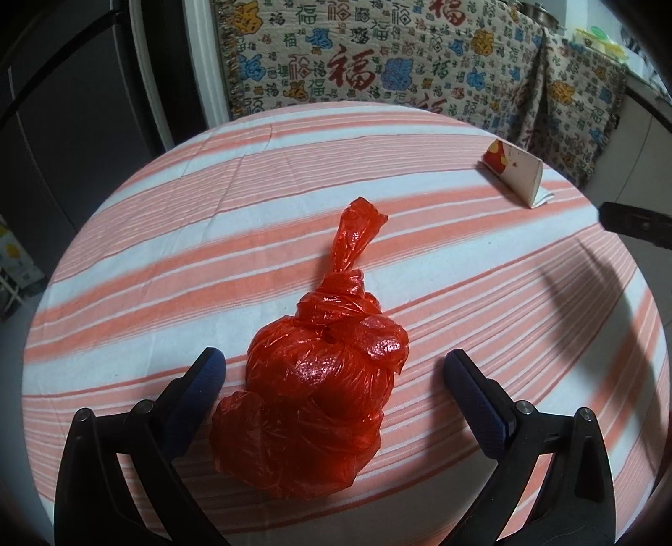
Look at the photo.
Query: What's the camera's distance to the spot at pixel (311, 497)?
1) 6 centimetres 2) 23 centimetres 3) 12 centimetres 4) 3 centimetres
Result: 1) 6 centimetres
Query: What's the depth of the spot at pixel (520, 138) in this frame?
1) 61 centimetres 2) 124 centimetres
Result: 1) 61 centimetres
Query: What is the distance between the camera and the spot at pixel (347, 424)?
1) 4 centimetres 2) 7 centimetres
Result: 2) 7 centimetres
Query: distance from the spot at pixel (285, 352) to the spot at pixel (314, 212)?
1) 11 centimetres 2) 19 centimetres 3) 6 centimetres
Result: 1) 11 centimetres
Query: How much more remote from the camera is the spot at pixel (314, 212) than the spot at pixel (285, 352)?
1) 14 centimetres 2) 35 centimetres 3) 22 centimetres 4) 8 centimetres
Result: 4) 8 centimetres
Query: Is it the case that the spot at pixel (304, 338) is closer to the camera than the spot at pixel (234, 131)?
1) No 2) Yes
Result: 2) Yes
